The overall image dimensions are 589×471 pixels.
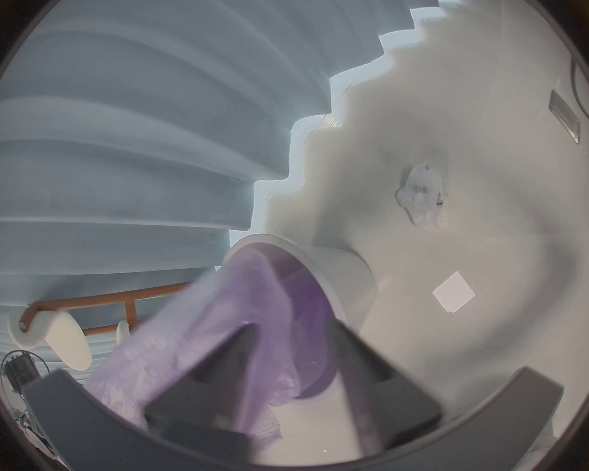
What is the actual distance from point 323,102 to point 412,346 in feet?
1.977

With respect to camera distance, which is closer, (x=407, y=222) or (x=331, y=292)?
(x=331, y=292)

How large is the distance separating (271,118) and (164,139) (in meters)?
0.266

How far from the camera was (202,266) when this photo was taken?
55.9cm

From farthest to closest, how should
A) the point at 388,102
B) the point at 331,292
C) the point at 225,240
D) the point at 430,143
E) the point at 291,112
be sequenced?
1. the point at 225,240
2. the point at 291,112
3. the point at 388,102
4. the point at 430,143
5. the point at 331,292

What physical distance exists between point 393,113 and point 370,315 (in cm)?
47.8

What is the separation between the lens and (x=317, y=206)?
0.440 m

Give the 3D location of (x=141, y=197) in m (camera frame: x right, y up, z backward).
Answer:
(-0.334, 0.086, -0.286)

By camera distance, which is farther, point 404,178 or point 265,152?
point 265,152

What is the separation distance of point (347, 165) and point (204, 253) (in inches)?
21.15

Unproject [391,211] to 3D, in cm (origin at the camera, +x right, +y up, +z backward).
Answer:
(20.7, 5.3, -32.7)

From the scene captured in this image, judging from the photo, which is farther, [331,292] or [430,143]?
[430,143]

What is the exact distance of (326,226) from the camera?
424 millimetres

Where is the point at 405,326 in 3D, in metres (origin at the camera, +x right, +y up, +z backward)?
(0.239, -0.194, -0.293)

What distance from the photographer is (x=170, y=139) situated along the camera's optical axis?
22.9cm

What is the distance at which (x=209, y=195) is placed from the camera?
0.421m

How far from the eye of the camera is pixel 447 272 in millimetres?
253

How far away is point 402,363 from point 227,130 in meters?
0.626

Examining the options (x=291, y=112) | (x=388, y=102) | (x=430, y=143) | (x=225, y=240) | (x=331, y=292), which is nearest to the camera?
(x=331, y=292)

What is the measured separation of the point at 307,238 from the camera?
1.503ft

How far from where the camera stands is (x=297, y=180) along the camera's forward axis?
482 mm

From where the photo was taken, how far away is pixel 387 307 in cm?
32.2

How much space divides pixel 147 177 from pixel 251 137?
252 millimetres
